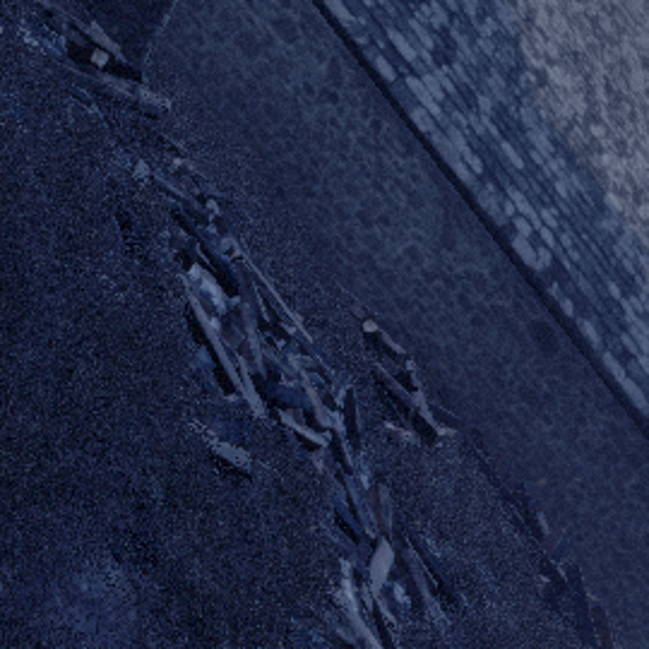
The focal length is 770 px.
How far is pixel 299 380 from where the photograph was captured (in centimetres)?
848

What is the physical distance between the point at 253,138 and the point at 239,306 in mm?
4952

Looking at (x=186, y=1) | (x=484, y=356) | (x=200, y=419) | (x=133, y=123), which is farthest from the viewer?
(x=484, y=356)

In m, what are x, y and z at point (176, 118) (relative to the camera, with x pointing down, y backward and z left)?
(-2.78, -9.90, 2.00)

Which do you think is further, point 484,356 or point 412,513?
point 484,356

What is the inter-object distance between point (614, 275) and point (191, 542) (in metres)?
11.2

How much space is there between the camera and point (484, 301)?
1332cm

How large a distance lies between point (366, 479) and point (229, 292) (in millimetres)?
2535

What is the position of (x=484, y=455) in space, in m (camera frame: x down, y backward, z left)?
(2.09, -14.10, -2.61)

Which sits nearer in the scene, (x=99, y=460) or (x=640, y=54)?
(x=99, y=460)

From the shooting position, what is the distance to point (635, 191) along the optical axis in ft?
49.0

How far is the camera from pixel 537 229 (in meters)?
13.2

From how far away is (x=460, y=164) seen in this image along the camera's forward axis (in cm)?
1237

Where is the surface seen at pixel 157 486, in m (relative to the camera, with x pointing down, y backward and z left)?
(0.91, -4.54, 0.98)

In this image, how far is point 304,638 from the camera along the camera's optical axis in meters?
5.53

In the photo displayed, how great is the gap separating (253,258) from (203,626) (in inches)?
242

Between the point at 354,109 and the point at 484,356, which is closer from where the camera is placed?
the point at 354,109

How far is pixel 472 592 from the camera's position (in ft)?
29.6

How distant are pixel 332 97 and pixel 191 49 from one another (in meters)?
2.42

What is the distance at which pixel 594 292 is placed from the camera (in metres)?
13.7

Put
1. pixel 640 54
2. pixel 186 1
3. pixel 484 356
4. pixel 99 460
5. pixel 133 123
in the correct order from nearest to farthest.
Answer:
pixel 99 460
pixel 133 123
pixel 186 1
pixel 484 356
pixel 640 54

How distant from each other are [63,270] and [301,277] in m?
5.77

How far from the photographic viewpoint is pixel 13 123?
17.0 feet
